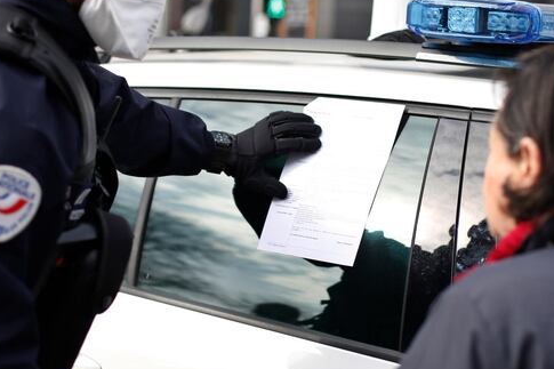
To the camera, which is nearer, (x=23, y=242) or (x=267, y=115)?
(x=23, y=242)

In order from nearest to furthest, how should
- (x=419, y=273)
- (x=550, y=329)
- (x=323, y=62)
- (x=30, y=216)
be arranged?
(x=550, y=329)
(x=30, y=216)
(x=419, y=273)
(x=323, y=62)

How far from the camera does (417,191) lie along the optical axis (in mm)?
2116

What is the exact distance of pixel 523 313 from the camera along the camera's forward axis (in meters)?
1.24

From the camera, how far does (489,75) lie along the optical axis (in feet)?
7.32

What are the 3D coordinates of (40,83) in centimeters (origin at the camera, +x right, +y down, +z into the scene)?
(-35, -15, 165)

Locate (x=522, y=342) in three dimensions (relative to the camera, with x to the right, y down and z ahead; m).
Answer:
(0.28, 0.18, 1.23)

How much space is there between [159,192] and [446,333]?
1.30 meters

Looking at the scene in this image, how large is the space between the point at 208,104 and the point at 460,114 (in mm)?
647

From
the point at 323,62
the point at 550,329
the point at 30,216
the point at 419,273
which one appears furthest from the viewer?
the point at 323,62

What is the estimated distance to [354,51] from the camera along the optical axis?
2.56m

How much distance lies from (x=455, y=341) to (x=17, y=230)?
2.20 feet

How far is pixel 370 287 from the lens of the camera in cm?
212

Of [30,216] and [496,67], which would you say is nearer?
[30,216]

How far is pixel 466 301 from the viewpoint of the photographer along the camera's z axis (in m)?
1.27

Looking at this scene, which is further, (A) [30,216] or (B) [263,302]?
(B) [263,302]

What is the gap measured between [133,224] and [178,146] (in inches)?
10.8

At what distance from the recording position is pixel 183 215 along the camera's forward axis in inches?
95.7

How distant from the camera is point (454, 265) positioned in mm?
2036

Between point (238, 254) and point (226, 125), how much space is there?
315 mm

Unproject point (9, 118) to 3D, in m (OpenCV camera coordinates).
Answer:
(-0.38, -0.09, 1.59)

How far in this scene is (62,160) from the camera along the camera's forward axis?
5.40ft

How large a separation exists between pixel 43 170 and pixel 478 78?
3.17ft
